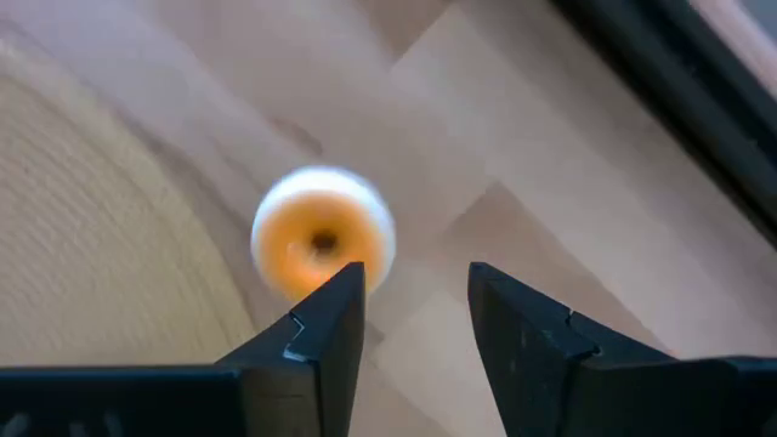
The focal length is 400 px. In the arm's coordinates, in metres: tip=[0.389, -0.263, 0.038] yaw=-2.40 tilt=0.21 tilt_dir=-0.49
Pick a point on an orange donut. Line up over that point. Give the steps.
Orange donut: at (323, 243)
Going straight down, the gripper lands at: (421, 248)
Gap right in the image ~ -0.032 m
Gap up in the image ~ 0.006 m
Image right, in the arm's axes = (cos(yaw), sin(yaw)) = (cos(-2.40), sin(-2.40)) = (-0.737, -0.675)
Image up, in the arm's axes = (-sin(yaw), cos(yaw)) = (0.675, -0.737)
Move = gap right * image right + gap up * image up = -0.032 * (-0.737, -0.675) + 0.006 * (0.675, -0.737) = (0.028, 0.017) m
Goal = tip + move = (0.389, -0.263) + (0.028, 0.017) = (0.417, -0.246) m
Length of the move = sqrt(0.028**2 + 0.017**2) = 0.033 m
Lined up before moving (within 0.02 m)? 0.033 >= 0.02, so no
